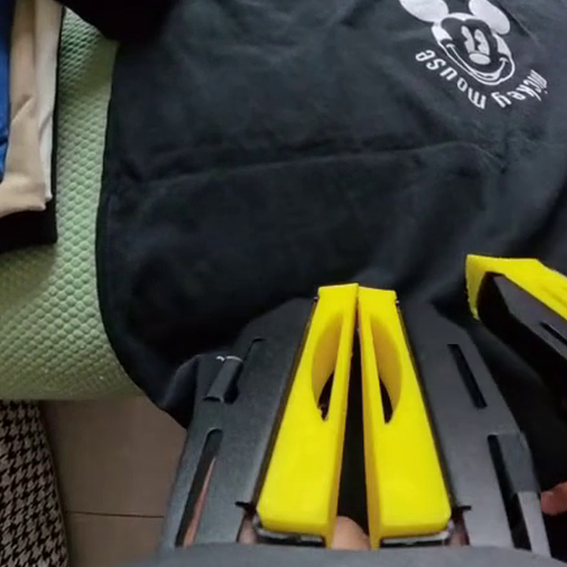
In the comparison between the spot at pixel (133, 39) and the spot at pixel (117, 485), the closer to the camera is the spot at pixel (133, 39).
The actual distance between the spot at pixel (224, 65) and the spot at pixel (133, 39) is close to 2.9in.
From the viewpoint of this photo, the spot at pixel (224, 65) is 8.5in away.
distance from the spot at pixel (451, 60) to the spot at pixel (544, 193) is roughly 4.6in
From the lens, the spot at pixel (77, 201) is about 8.1in away.
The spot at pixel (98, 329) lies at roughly 8.0in from the camera.
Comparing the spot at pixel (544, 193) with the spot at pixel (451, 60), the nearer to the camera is the spot at pixel (544, 193).
